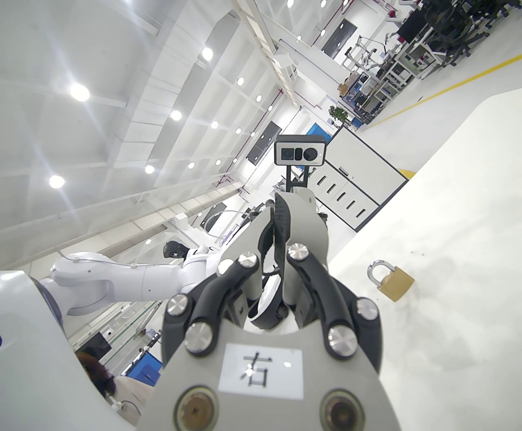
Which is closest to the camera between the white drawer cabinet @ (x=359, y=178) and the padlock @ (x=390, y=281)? padlock
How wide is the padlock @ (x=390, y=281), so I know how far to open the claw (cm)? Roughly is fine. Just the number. 4
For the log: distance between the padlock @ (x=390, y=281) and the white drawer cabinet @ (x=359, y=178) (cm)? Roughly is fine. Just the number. 191
